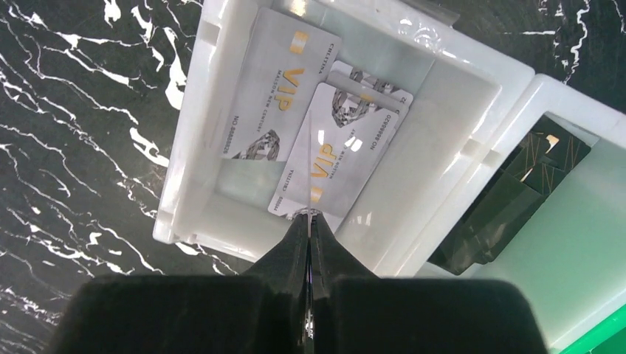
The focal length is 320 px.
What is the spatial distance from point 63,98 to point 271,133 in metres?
0.144

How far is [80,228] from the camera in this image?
26.3cm

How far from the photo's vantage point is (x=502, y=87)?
4.61 inches

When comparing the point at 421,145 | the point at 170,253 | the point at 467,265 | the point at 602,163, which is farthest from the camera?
the point at 170,253

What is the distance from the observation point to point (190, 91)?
5.12 inches

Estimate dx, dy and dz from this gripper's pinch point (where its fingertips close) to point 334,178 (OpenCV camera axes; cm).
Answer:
(1.7, -2.0, 7.4)

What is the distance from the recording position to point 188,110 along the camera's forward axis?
134 mm

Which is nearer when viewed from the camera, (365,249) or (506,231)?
(365,249)

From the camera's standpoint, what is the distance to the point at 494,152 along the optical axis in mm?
129

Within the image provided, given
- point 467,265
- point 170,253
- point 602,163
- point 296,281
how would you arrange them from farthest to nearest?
point 170,253 > point 467,265 > point 602,163 > point 296,281

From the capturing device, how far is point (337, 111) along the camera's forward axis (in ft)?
0.654

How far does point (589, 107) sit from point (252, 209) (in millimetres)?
198

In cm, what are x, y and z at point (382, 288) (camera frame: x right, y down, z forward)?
(0.7, 1.1, 3.3)

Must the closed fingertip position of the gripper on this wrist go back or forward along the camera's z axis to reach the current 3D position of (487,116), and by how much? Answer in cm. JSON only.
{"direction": "back", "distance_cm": 2.6}

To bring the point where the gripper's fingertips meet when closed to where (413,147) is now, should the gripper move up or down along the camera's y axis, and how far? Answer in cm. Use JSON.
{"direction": "up", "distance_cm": 3.7}

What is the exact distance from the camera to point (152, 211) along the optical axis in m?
0.252

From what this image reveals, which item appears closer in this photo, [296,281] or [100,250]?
[296,281]

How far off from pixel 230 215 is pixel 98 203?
0.376 feet

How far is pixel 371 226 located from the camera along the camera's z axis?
0.198m

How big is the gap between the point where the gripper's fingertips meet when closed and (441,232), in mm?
62

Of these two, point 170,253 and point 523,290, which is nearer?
point 523,290

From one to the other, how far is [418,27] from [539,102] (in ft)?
0.177

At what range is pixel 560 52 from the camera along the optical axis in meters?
0.183

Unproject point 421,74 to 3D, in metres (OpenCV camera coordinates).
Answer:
(0.065, -0.064, 0.191)

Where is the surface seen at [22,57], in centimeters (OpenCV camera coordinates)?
(-18.3, -7.7, 19.9)

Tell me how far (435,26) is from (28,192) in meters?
0.307

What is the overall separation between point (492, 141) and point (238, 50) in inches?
4.59
